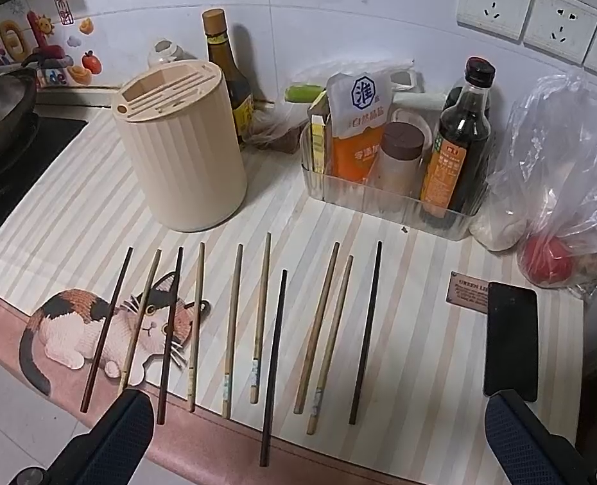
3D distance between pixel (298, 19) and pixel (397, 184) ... 330 mm.
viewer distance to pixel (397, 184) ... 602 mm.
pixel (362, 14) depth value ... 548 mm.
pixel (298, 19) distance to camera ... 592 mm.
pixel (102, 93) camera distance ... 845 mm.
